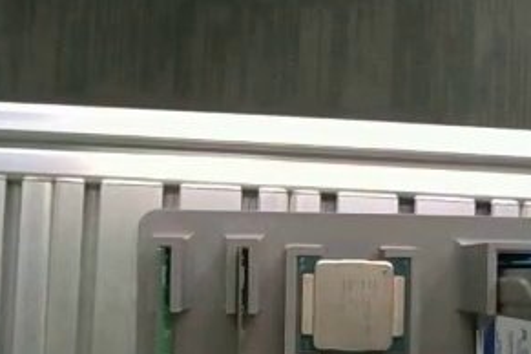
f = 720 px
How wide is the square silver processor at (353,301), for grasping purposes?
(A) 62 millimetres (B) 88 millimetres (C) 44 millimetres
C
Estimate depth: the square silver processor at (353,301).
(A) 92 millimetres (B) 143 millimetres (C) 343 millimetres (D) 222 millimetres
C
